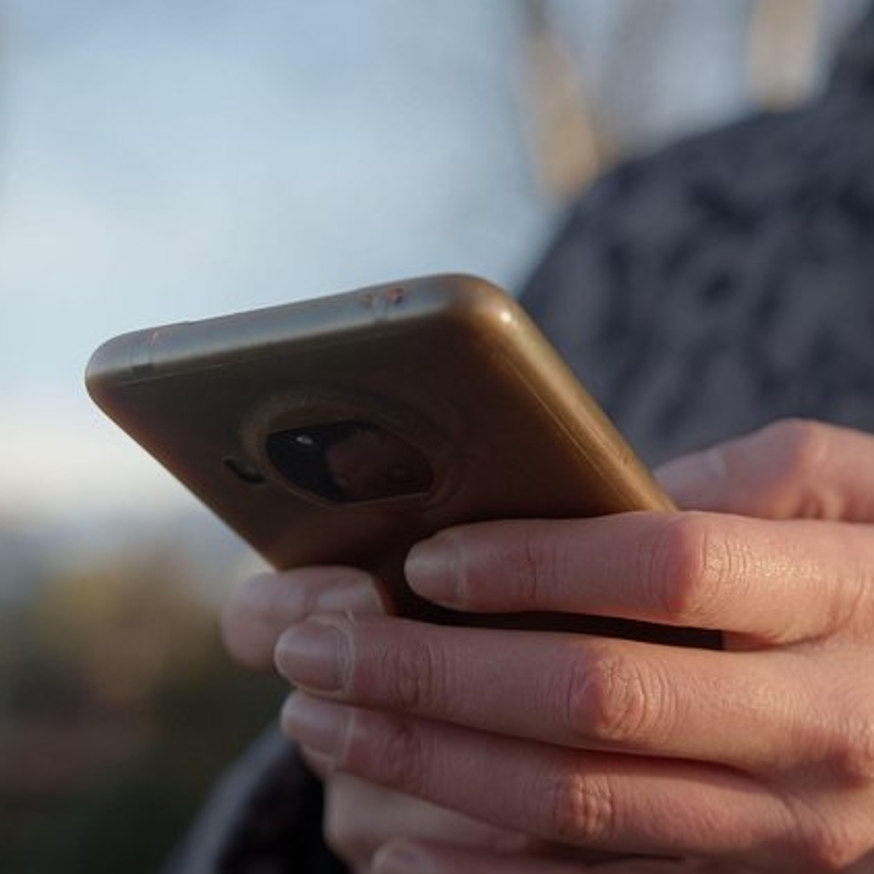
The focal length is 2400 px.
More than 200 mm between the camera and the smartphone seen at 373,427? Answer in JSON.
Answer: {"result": true}
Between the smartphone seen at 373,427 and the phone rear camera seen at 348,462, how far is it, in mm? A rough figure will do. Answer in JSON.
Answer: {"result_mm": 15}
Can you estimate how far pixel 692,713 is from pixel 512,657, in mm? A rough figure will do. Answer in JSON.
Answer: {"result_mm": 34}
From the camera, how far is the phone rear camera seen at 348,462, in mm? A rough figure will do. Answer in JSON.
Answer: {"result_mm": 428}
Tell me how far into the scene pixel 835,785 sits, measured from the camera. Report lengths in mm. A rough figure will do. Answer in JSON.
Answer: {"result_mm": 457}
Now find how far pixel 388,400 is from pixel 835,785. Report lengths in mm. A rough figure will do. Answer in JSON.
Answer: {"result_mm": 118}
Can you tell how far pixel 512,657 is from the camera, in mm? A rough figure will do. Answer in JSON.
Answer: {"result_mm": 437}
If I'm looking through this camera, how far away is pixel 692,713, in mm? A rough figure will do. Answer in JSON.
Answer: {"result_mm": 432}
